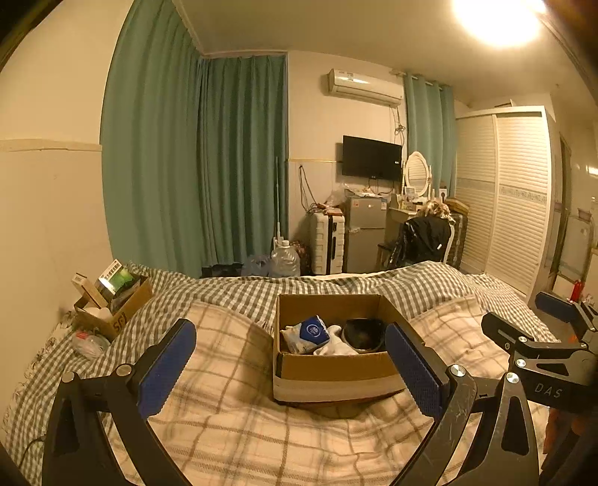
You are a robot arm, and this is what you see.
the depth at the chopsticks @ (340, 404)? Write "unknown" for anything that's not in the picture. unknown
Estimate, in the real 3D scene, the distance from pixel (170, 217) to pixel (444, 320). 166.8 centimeters
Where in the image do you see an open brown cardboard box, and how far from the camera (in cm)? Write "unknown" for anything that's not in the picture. (333, 370), 26.5 centimeters
